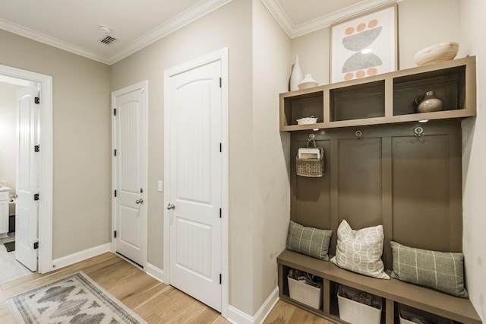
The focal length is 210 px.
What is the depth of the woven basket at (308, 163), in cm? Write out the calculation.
Endpoints: (310, 148), (310, 177)
Real span ≈ 29.1 cm
Span in pixels = 177 − 148 = 29 px
Depth = focal length × real span / span in pixels = 210 × 29.1 / 29 = 210.7 cm
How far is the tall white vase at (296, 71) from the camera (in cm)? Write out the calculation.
Endpoints: (297, 55), (291, 91)
Real span ≈ 38.0 cm
Span in pixels = √((297 − 291)² + (91 − 55)²) = 36 px
Depth = focal length × real span / span in pixels = 210 × 38.0 / 36 = 221.7 cm
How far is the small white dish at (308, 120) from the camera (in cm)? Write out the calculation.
Endpoints: (296, 121), (317, 118)
Real span ≈ 20.1 cm
Span in pixels = √((317 − 296)² + (121 − 118)²) = 21 px
Depth = focal length × real span / span in pixels = 210 × 20.1 / 21 = 201.0 cm
